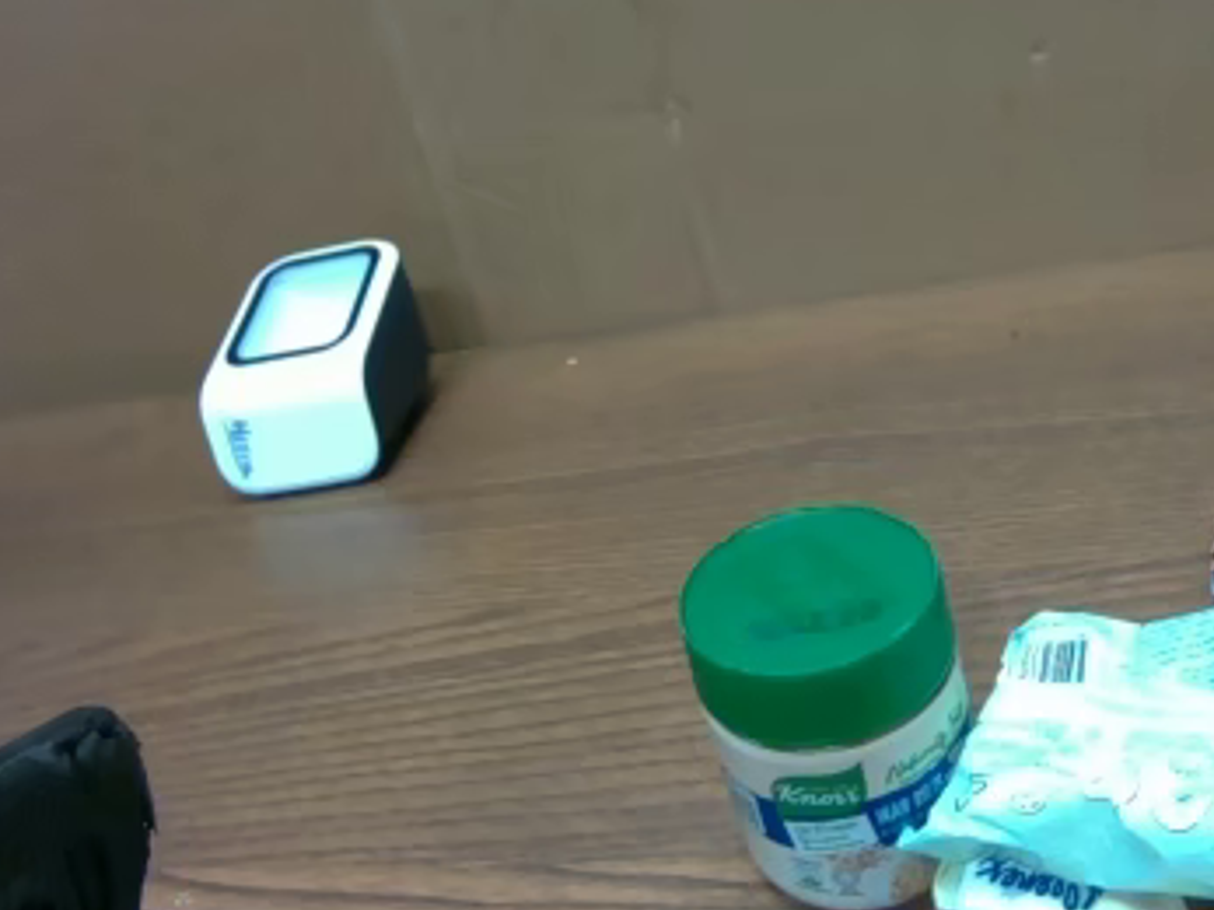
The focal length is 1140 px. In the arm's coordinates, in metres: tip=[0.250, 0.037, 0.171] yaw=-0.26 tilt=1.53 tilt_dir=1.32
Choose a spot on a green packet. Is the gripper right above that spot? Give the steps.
Green packet: at (1142, 715)
Spot straight below the gripper: below the image
Error right in the image ≈ 0.063 m
Error up in the image ≈ 0.123 m
Image right, in the arm's axes = (cos(yaw), sin(yaw)) = (cos(-0.26), sin(-0.26)) = (0.966, -0.257)
Image up, in the arm's axes = (-sin(yaw), cos(yaw)) = (0.257, 0.966)
Move = error right × image right + error up × image up = 0.063 × (0.966, -0.257) + 0.123 × (0.257, 0.966) = (0.092, 0.103) m
Target = tip + move = (0.250, 0.037) + (0.092, 0.103) = (0.342, 0.140) m
Length of the move = √(0.092² + 0.103²) = 0.138 m
Lined up (within 0.02 m)? 0.138 ≥ 0.02, so no
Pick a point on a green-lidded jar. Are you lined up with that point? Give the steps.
Green-lidded jar: at (813, 607)
Spot straight below the gripper: below the image
Error right in the image ≈ -0.006 m
Error up in the image ≈ 0.147 m
Image right, in the arm's axes = (cos(yaw), sin(yaw)) = (cos(-0.26), sin(-0.26)) = (0.966, -0.257)
Image up, in the arm's axes = (-sin(yaw), cos(yaw)) = (0.257, 0.966)
Move = error right × image right + error up × image up = -0.006 × (0.966, -0.257) + 0.147 × (0.257, 0.966) = (0.032, 0.144) m
Target = tip + move = (0.250, 0.037) + (0.032, 0.144) = (0.282, 0.181) m
Length of the move = √(0.032² + 0.144²) = 0.148 m
Lined up (within 0.02 m)? 0.148 ≥ 0.02, so no
